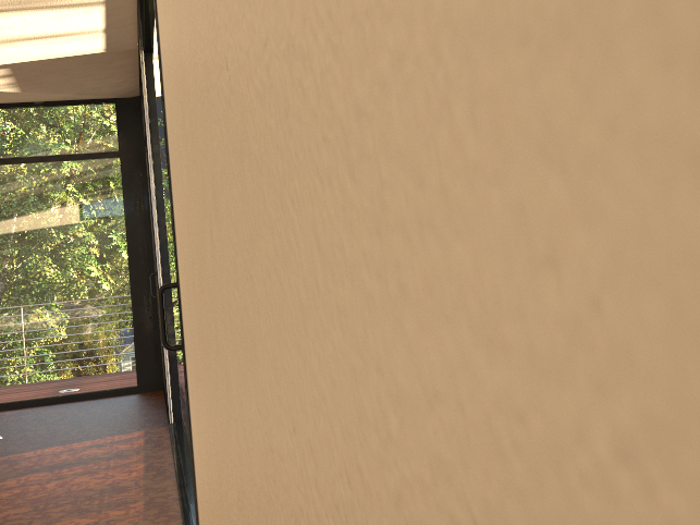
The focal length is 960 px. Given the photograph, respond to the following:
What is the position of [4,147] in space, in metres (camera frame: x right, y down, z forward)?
(-2.82, -0.95, 8.06)

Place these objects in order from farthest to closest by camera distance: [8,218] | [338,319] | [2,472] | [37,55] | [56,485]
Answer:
[8,218] → [37,55] → [2,472] → [56,485] → [338,319]

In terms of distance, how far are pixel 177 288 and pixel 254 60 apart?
2086 mm

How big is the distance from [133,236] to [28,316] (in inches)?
40.8

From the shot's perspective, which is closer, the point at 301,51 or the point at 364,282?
the point at 364,282

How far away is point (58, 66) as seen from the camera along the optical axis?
254 inches

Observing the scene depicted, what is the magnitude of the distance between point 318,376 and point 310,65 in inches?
3.7

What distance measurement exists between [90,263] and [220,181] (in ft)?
25.9

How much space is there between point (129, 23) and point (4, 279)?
3188mm

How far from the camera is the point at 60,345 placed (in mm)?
8153

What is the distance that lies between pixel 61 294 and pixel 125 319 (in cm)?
55

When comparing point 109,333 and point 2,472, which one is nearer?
point 2,472

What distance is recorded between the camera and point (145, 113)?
644 cm

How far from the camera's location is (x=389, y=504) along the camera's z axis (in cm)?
22

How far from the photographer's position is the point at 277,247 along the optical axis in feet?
1.17

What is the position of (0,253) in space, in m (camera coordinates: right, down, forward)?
(-2.83, -0.09, 8.06)

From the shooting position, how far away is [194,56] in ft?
2.35

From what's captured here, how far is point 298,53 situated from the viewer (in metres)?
0.28

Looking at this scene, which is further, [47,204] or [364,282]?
[47,204]

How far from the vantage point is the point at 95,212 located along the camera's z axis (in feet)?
26.9

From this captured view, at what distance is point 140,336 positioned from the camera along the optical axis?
27.1 feet

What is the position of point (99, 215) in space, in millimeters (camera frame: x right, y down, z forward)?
(-2089, -405, 8213)

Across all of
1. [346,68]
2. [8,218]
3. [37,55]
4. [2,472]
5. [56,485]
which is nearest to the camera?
[346,68]
